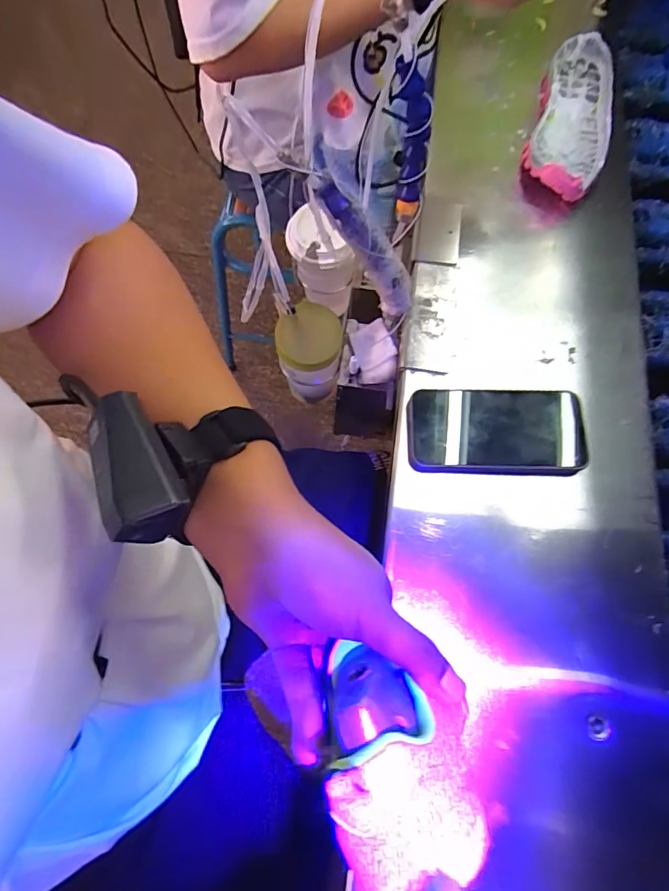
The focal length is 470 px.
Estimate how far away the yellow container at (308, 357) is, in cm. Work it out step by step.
Edges: (305, 298), (305, 402)
Real size across the line of sight ~ 12.4 cm
Size in the image = 402 - 298 = 104 px
Distance from the camera = focal length * real size / size in the image = 470 * 12.4 / 104 = 56.0 cm
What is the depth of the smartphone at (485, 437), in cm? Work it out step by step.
Edges: (407, 433), (585, 434)
Real size across the line of sight ~ 16.7 cm
Size in the image = sqrt((585 - 407)**2 + (434 - 433)**2) = 178 px
Distance from the camera = focal length * real size / size in the image = 470 * 16.7 / 178 = 44.1 cm
